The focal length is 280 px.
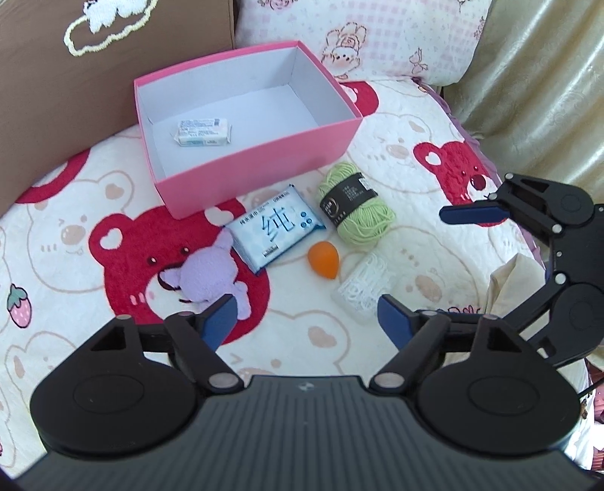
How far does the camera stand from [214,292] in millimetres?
321

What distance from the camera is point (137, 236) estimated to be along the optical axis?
0.353 meters

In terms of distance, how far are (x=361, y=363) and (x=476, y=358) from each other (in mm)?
314

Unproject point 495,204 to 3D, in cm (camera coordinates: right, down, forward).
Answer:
(14.4, -2.1, 17.7)

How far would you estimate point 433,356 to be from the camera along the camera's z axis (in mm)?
71

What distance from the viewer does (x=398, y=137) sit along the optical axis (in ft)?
1.670

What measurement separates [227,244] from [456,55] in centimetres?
71.3

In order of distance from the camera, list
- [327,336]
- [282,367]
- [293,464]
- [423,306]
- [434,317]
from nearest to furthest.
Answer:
[293,464] → [434,317] → [282,367] → [327,336] → [423,306]

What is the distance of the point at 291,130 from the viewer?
1.526ft

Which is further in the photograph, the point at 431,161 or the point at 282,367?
the point at 431,161

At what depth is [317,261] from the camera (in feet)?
1.204

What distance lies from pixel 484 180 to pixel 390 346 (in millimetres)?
407

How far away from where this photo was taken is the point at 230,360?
316mm

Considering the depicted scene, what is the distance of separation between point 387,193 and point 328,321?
0.232 metres

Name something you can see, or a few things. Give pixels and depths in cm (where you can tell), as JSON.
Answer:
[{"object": "blue wipes", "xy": [275, 236], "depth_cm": 38.0}, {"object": "pink box", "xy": [241, 189], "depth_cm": 39.1}, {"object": "green yarn", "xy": [356, 206], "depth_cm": 36.2}, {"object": "purple plush", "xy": [206, 277], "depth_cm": 32.2}, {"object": "clear bag", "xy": [364, 289]}, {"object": "bed", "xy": [415, 124], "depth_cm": 53.3}]

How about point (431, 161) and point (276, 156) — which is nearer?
point (276, 156)

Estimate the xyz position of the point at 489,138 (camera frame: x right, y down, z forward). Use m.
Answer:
(0.625, -0.316, 0.766)

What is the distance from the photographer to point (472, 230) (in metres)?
0.457
